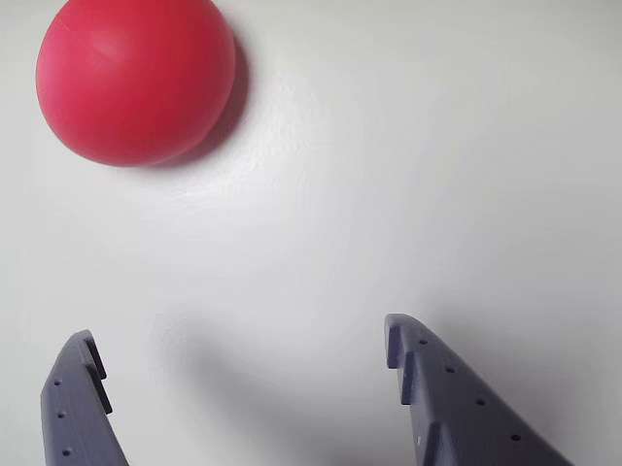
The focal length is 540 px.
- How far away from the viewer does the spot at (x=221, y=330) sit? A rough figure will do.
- 17 cm
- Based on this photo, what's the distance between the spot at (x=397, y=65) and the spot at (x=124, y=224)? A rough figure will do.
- 11 cm
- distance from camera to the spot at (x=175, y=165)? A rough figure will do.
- 17 cm
